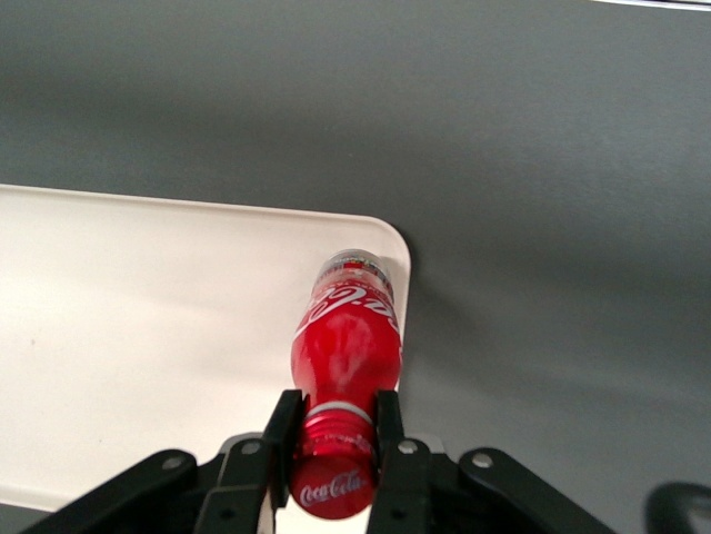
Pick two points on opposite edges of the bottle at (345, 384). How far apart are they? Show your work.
Real size: about 4.1 cm
Endpoints: (294, 384), (394, 385)
Size in the image = sqrt((394 - 294)^2 + (385 - 384)^2) = 100 px
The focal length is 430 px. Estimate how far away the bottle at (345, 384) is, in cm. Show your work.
Distance = focal length * real size / size in the image = 430 * 4.1 / 100 = 17.6 cm
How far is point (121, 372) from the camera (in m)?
0.353
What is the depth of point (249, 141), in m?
0.328
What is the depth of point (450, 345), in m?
0.322
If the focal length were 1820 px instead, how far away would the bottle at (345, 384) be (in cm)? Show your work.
Distance = focal length * real size / size in the image = 1820 * 4.1 / 100 = 74.6 cm
